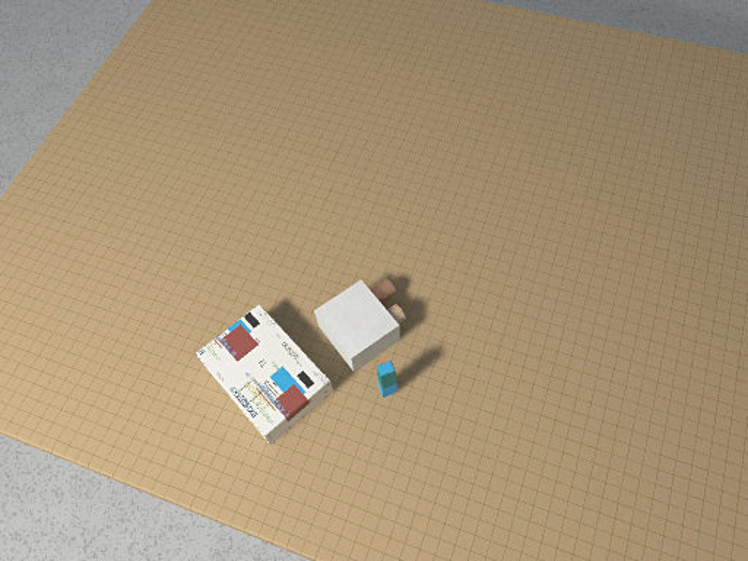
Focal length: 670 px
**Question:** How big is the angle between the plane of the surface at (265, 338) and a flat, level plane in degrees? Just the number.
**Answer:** 0

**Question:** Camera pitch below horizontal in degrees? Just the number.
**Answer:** 61

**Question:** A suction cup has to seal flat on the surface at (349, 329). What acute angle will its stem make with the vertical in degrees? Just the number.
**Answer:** 0

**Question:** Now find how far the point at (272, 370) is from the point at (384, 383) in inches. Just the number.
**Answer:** 4.1

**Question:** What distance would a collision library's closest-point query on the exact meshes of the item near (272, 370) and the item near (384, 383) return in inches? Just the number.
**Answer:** 1.7

